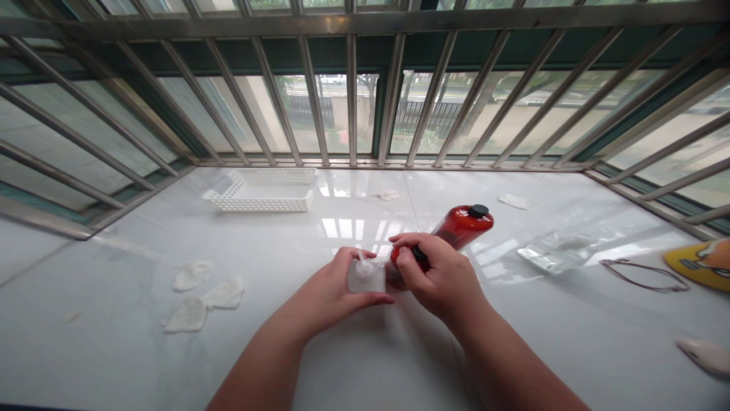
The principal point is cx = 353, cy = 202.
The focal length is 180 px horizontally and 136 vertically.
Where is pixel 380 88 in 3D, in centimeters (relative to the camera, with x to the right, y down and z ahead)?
(7.4, -41.3, 48.2)

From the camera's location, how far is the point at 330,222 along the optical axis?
138.1 cm

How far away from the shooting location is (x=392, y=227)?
0.95 meters

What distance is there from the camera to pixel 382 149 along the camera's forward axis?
22.58 inches

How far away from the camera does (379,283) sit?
11.05 inches

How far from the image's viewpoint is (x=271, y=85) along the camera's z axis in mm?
431

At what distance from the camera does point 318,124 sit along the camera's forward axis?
50.9cm

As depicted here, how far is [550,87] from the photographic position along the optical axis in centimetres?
659.2

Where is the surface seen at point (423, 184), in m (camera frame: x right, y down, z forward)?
(0.265, -0.092, 0.665)

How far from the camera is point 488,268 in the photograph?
1322 millimetres

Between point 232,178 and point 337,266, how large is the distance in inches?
18.94

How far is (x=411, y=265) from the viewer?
0.21m

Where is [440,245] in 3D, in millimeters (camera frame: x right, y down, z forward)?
(106, 69, 215)

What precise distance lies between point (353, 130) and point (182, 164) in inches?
26.10
